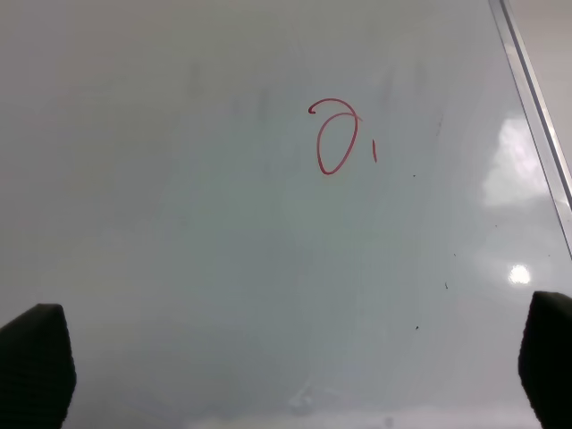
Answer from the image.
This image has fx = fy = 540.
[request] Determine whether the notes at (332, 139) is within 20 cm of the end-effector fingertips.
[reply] No.
